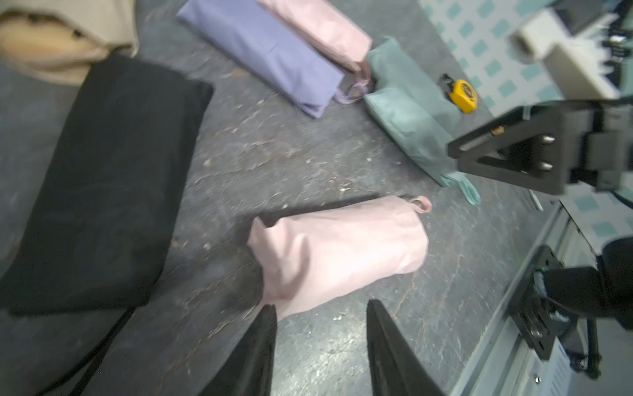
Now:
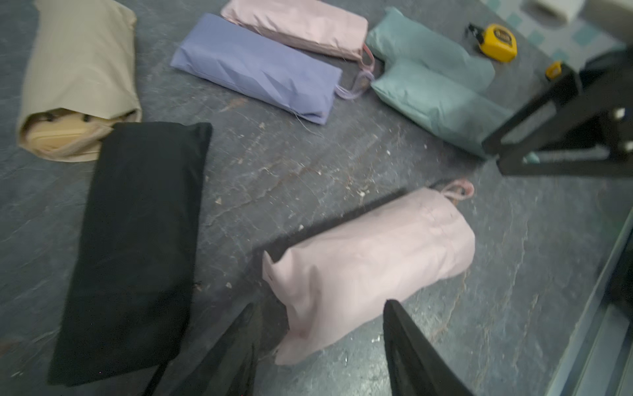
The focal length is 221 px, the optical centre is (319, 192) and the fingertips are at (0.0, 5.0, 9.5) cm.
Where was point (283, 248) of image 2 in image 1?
[270, 218]
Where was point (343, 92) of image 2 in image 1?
[340, 95]
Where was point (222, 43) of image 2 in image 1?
[237, 12]
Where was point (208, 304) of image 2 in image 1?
[183, 261]
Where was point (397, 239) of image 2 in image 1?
[374, 229]
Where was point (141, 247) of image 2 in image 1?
[129, 185]
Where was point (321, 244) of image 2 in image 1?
[311, 219]
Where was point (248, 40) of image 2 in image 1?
[262, 18]
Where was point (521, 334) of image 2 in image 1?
[448, 329]
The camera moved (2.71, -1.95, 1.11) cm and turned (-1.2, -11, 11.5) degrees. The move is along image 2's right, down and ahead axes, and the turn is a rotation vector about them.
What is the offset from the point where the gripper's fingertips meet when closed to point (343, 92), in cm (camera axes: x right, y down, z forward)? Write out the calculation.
Same point in image 1: (340, 95)
Lens distortion: small
Corrected for the turn = (340, 95) rotated by (1.2, 11, -11.5) degrees = (363, 80)
Parallax in x = 363 - 343 = 20 px
Pixels from centre = 363 - 319 = 44 px
Depth = (focal length * move right - pixels from centre * move ahead) / parallax = (221 * 2.71 - 44 * 1.11) / 20 = (598.91 - 48.84) / 20 = 550.07 / 20 = 27.5 cm
Right of the camera ≈ 3.0 cm
Down from the camera ≈ -11.6 cm
From the fingertips = (right, down, depth) - fingertips = (3.0, -11.6, 27.5) - (0.0, 5.0, 9.5) = (3.0, -16.6, 18.0) cm
Would closing now pinch that exact spot? no
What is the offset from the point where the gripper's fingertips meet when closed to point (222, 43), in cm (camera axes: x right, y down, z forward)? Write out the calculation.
Same point in image 1: (237, 12)
Lens distortion: small, but non-square pixels can throw off triangulation
Depth by eye ≈ 22.7 cm
Right of the camera ≈ -10.0 cm
Down from the camera ≈ -14.3 cm
From the fingertips = (right, down, depth) - fingertips = (-10.0, -14.3, 22.7) - (0.0, 5.0, 9.5) = (-10.0, -19.3, 13.2) cm
Would closing now pinch that exact spot? no
